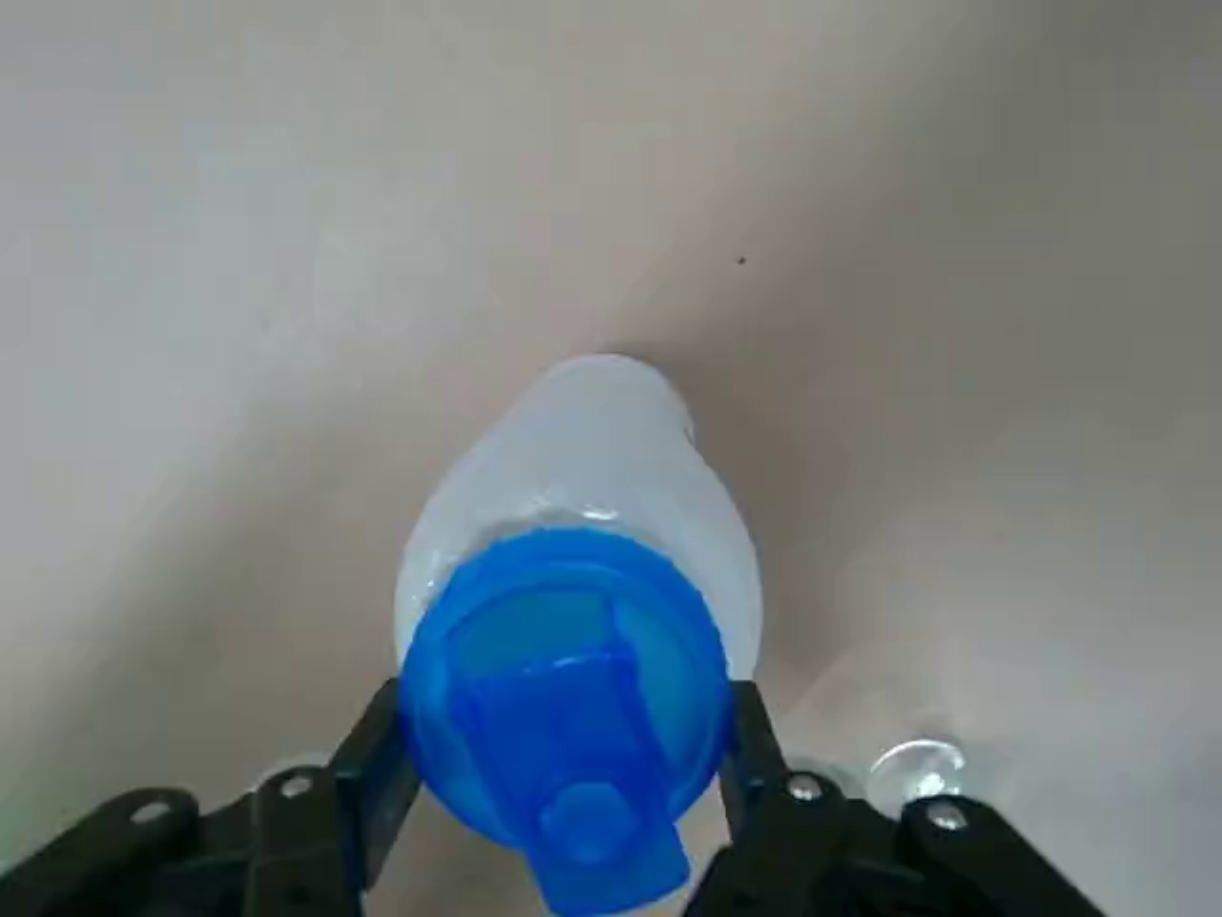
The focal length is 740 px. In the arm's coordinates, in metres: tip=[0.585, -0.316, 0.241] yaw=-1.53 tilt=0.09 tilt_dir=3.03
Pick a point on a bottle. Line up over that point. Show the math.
Bottle: pixel (579, 610)
Going straight down, the gripper lands at: (575, 709)
Gap right in the image ≈ 0.003 m
Gap up in the image ≈ 0.031 m
Image right, in the arm's axes = (cos(yaw), sin(yaw)) = (cos(-1.53), sin(-1.53)) = (0.041, -0.999)
Image up, in the arm's axes = (-sin(yaw), cos(yaw)) = (0.999, 0.041)
Move = gap right * image right + gap up * image up = 0.003 * (0.041, -0.999) + 0.031 * (0.999, 0.041) = (0.031, -0.002) m
Goal = tip + move = (0.585, -0.316) + (0.031, -0.002) = (0.616, -0.318) m
Distance to move = sqrt(0.031^2 + (-0.002)^2) = 0.031 m
Lined up before the move (within 0.02 m)? 0.031 >= 0.02, so no
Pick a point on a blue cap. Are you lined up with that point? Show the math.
Blue cap: pixel (566, 686)
Going straight down, the gripper lands at: (575, 709)
Gap right in the image ≈ 0.001 m
Gap up in the image ≈ 0.020 m
Image right, in the arm's axes = (cos(yaw), sin(yaw)) = (cos(-1.53), sin(-1.53)) = (0.041, -0.999)
Image up, in the arm's axes = (-sin(yaw), cos(yaw)) = (0.999, 0.041)
Move = gap right * image right + gap up * image up = 0.001 * (0.041, -0.999) + 0.020 * (0.999, 0.041) = (0.020, 0.000) m
Goal = tip + move = (0.585, -0.316) + (0.020, 0.000) = (0.605, -0.316) m
Distance to move = sqrt(0.020^2 + 0.000^2) = 0.02000 m
Lined up (within 0.02 m)? 0.02000 >= 0.02, so no
